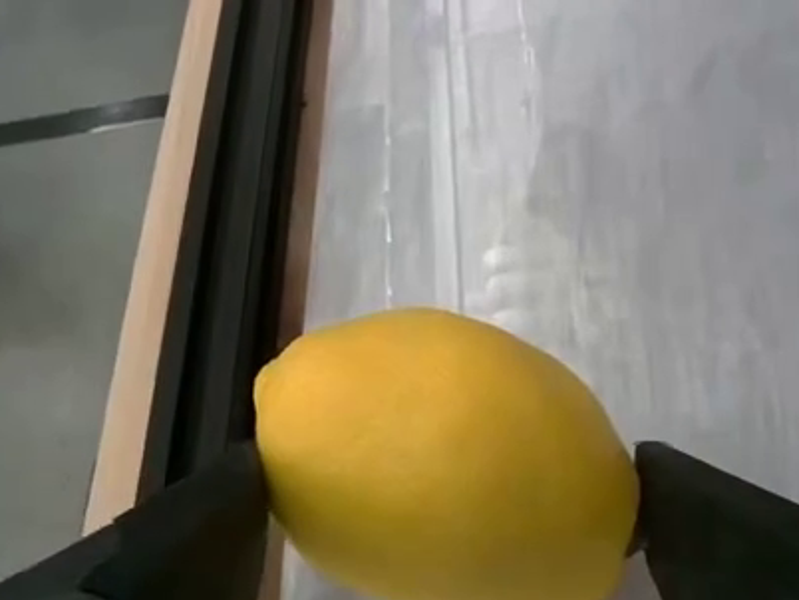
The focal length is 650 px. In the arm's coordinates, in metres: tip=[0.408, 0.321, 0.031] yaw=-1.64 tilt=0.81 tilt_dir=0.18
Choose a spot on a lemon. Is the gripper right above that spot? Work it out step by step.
Lemon: at (444, 467)
Spot straight below the gripper: (453, 476)
Gap right in the picture ≈ 0.001 m
Gap up in the picture ≈ -0.003 m
Picture right, in the arm's axes = (cos(yaw), sin(yaw)) = (cos(-1.64), sin(-1.64)) = (-0.069, -0.998)
Picture up, in the arm's axes = (-sin(yaw), cos(yaw)) = (0.998, -0.069)
Move = gap right × picture right + gap up × picture up = 0.001 × (-0.069, -0.998) + (-0.003) × (0.998, -0.069) = (-0.003, -0.001) m
Goal = tip + move = (0.408, 0.321) + (-0.003, -0.001) = (0.405, 0.320) m
Distance to move = √((-0.003)² + (-0.001)²) = 0.003 m
Lined up (within 0.02 m)? 0.003 < 0.02, so yes
